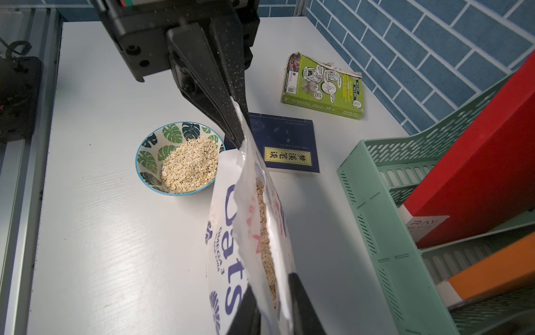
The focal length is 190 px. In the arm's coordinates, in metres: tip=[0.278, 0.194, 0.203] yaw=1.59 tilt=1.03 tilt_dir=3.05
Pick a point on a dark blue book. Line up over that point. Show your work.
Dark blue book: at (285, 138)
Going straight down, the gripper lands at: (271, 281)
Error right in the image ≈ 0.064 m
Error up in the image ≈ 0.260 m
Image right, in the arm's axes = (cos(yaw), sin(yaw)) = (cos(1.59), sin(1.59)) = (-0.019, 1.000)
Image up, in the arm's axes = (-sin(yaw), cos(yaw)) = (-1.000, -0.019)
Move = error right × image right + error up × image up = 0.064 × (-0.019, 1.000) + 0.260 × (-1.000, -0.019) = (-0.261, 0.059) m
Goal = tip + move = (0.278, 0.194) + (-0.261, 0.059) = (0.017, 0.253) m
Distance to move = √((-0.261)² + 0.059²) = 0.268 m
Already lined up (within 0.02 m)? 0.268 ≥ 0.02, so no
